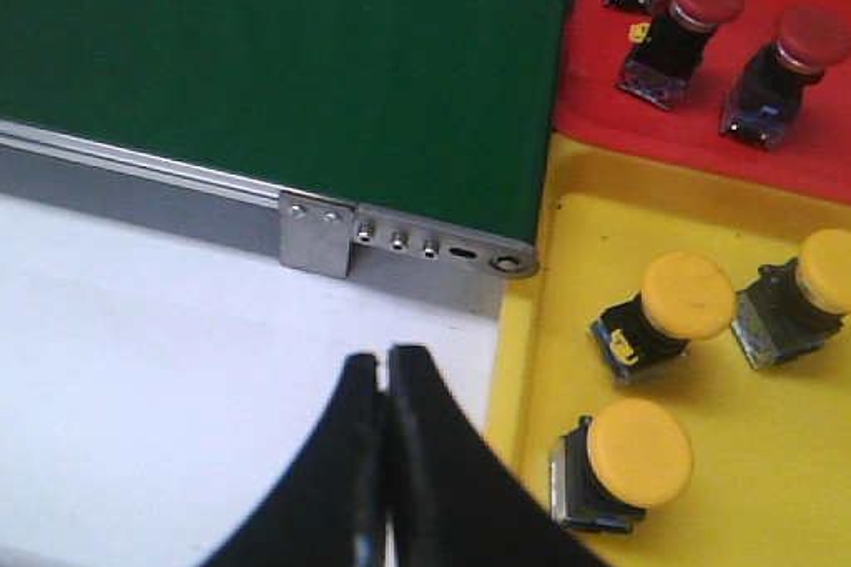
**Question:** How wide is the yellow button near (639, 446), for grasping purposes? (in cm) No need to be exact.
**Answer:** 4 centimetres

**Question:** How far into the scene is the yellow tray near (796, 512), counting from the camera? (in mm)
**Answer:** 361 millimetres

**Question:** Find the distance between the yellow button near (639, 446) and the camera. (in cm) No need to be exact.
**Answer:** 29 centimetres

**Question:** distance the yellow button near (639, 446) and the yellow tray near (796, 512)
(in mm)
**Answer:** 122 millimetres

